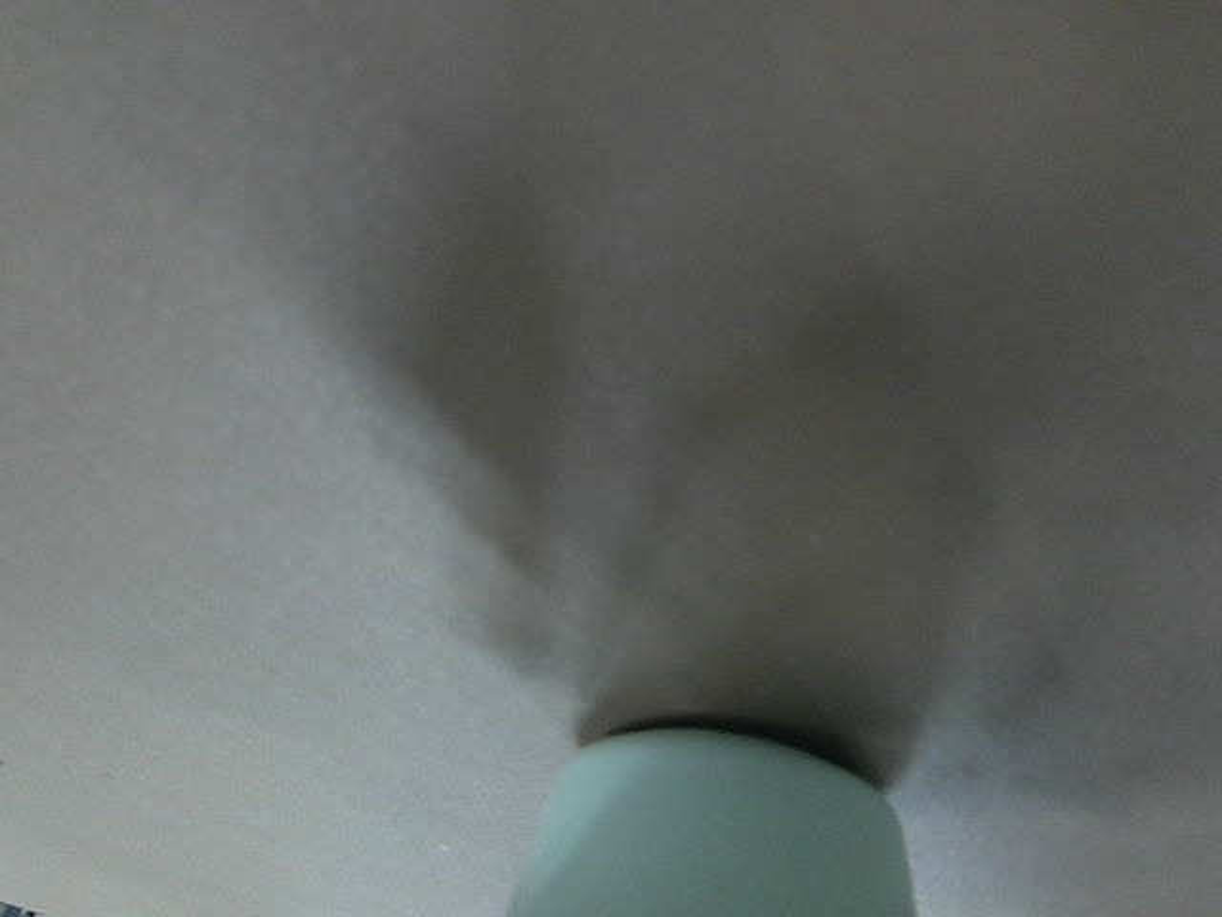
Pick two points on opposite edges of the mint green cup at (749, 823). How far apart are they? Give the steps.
Real span ~ 5.4 cm
Edges: (539, 823), (898, 823)
Apparent span = 898 - 539 = 359 px
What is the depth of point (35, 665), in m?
0.176
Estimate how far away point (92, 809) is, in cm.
28.2
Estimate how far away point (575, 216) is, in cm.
6.6
